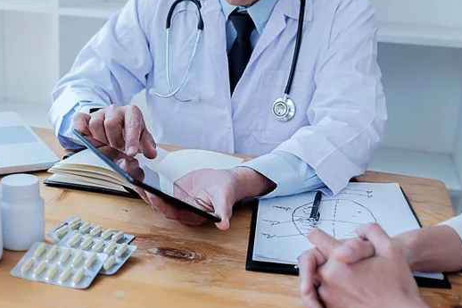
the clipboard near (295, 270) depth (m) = 1.014
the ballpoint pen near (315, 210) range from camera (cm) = 115.6
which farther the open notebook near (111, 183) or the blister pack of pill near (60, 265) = open notebook
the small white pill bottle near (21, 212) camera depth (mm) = 1015
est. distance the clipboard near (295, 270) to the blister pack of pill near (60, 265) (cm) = 26.6
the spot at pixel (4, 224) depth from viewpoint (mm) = 1014
